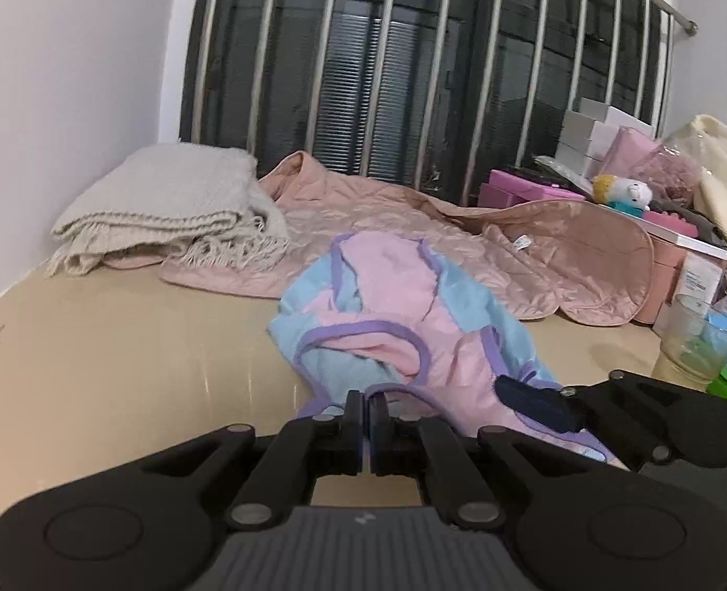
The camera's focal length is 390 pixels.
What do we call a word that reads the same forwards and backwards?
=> A palindrome
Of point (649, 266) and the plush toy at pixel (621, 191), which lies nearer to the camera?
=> Point (649, 266).
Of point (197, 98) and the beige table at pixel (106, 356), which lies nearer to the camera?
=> The beige table at pixel (106, 356).
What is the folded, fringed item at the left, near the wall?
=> Blanket
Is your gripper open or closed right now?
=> My gripper is closed.
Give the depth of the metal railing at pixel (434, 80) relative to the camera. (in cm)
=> 78.7 centimeters.
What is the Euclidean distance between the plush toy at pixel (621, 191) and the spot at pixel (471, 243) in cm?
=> 29.3 centimeters.
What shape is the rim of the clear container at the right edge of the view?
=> Round
